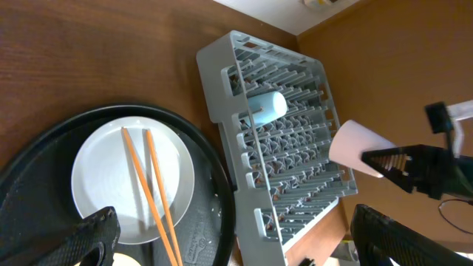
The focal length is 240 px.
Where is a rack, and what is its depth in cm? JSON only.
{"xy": [296, 170], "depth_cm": 68.4}
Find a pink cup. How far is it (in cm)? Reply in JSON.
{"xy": [358, 148], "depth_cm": 38.5}
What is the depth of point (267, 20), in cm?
80.9
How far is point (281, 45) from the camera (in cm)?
87.2
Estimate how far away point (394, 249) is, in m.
0.071
